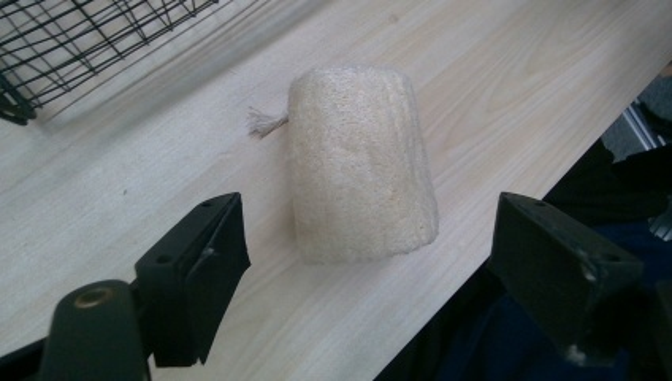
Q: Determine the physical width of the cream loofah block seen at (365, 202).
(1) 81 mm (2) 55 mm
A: 2
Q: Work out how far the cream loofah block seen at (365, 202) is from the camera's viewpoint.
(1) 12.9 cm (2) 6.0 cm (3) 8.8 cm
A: 1
